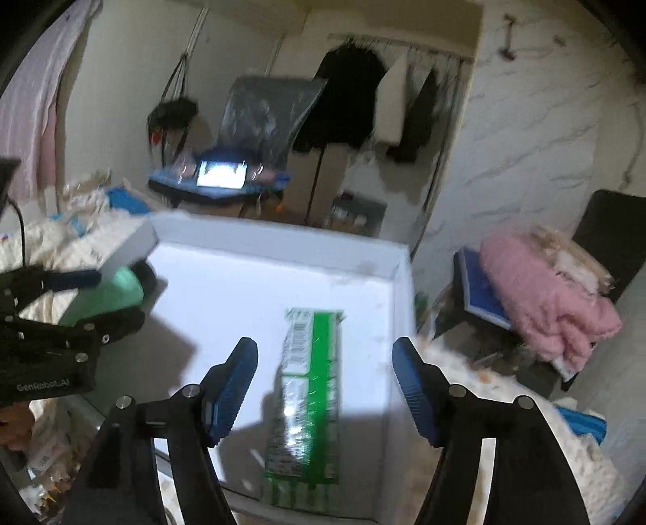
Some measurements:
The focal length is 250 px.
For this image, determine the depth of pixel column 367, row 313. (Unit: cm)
19.0

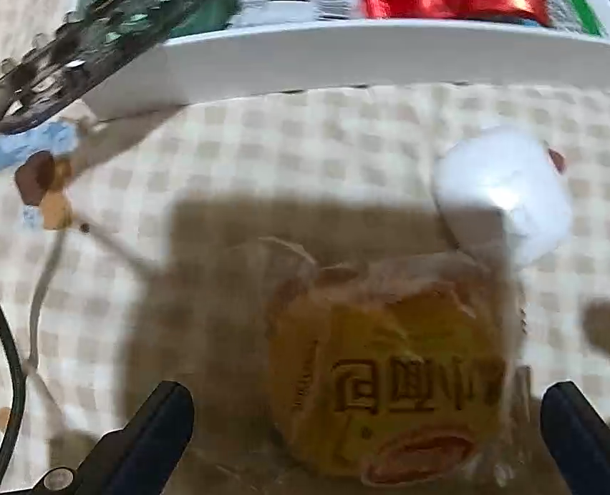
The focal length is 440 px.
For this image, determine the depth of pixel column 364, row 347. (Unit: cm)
9.6

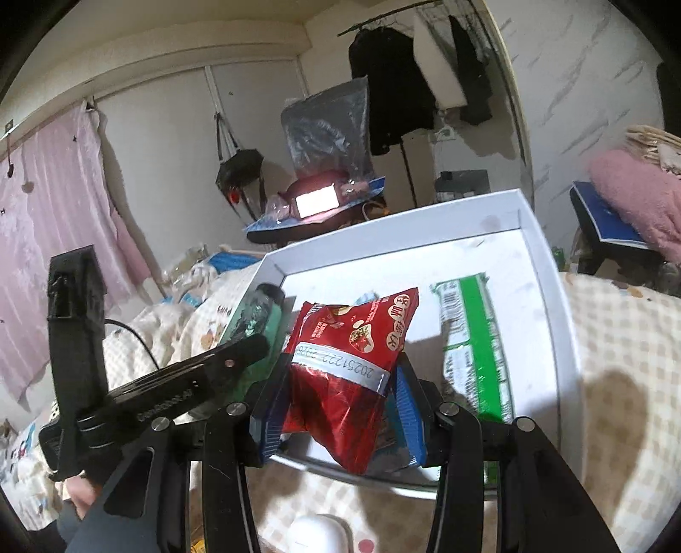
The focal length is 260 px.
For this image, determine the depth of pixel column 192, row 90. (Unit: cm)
105.5

